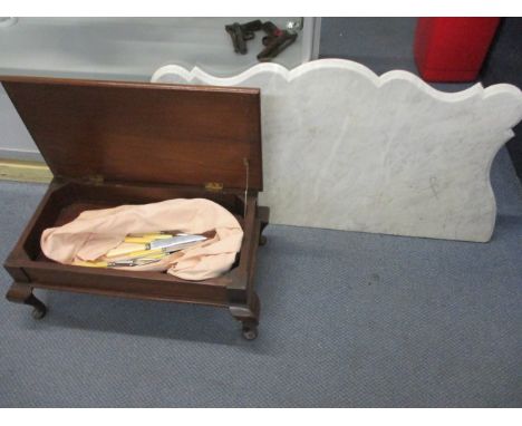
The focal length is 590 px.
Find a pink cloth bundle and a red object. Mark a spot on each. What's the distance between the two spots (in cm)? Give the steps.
Pink cloth bundle: pixel (147, 221), depth ≈ 142.9 cm
Red object: pixel (452, 47), depth ≈ 195.0 cm
Difference across the image ≈ 106.4 cm
Depth difference = 195.0 - 142.9 = 52.1 cm
Straight-line distance = sqrt(difference across the image^2 + depth difference^2) = sqrt(106.4^2 + 52.1^2) = 118.5 cm
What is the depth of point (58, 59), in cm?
149.4
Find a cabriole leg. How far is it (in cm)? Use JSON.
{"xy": [248, 317], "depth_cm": 134.4}
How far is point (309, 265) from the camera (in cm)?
160.3
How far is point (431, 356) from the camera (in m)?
1.444
